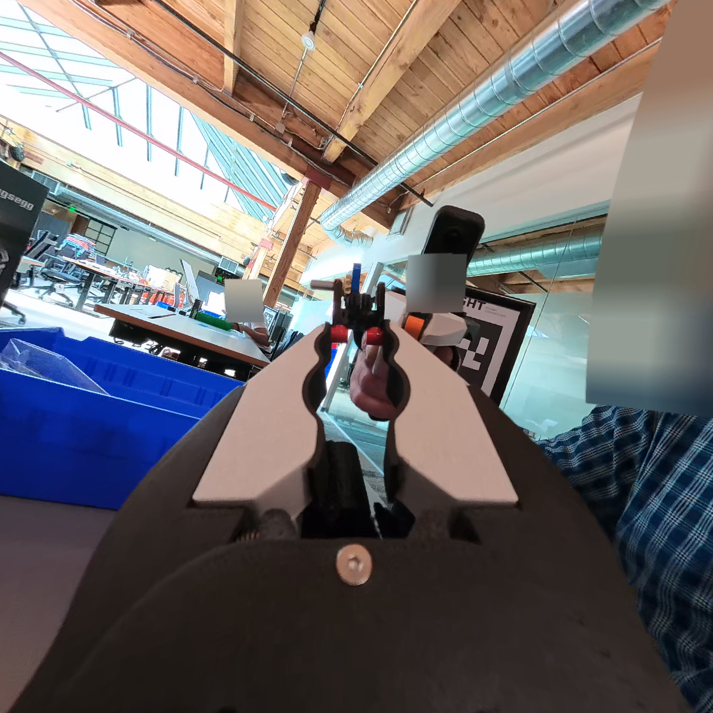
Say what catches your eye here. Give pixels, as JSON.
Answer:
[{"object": "glass partition", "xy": [559, 366]}]

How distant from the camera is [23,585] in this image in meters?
0.18

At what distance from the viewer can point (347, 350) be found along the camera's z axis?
4.46m

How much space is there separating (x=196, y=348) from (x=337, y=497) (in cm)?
154.5

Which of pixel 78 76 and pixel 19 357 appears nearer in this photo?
pixel 19 357

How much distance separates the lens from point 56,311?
3.86 meters

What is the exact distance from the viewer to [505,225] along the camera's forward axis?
251.1 cm

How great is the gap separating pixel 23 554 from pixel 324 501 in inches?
10.23

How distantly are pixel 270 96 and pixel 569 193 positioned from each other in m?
3.46

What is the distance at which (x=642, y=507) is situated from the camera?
0.32 m

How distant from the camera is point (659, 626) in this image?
282 millimetres

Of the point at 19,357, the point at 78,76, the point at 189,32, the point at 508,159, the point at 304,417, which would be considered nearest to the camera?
the point at 304,417

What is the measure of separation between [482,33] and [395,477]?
3.33 metres

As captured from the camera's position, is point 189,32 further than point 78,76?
No

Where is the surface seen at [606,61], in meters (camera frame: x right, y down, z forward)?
(1.707, -2.013, 2.039)

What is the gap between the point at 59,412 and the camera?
0.764 ft

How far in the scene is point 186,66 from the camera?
10.507ft

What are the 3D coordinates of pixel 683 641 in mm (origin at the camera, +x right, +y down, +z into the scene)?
(287, 250, 262)
